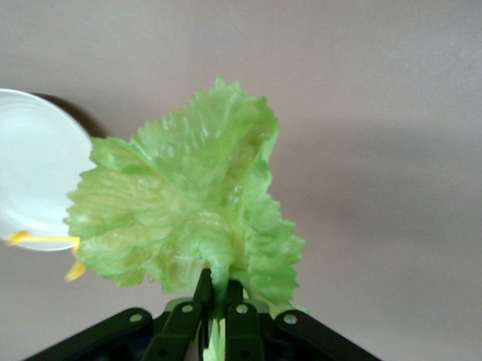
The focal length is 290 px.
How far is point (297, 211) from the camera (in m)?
0.344
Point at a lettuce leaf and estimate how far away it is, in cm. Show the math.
Location: (173, 203)
Endpoints: (175, 292), (206, 92)
Apparent size = √((206 - 175)² + (292 - 92)²) = 202 px
Actual size ≈ 11.1 cm
Depth = focal length · actual size / apparent size = 290 · 11.1 / 202 = 15.9 cm
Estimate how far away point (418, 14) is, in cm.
26.7
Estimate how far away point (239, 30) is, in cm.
28.0
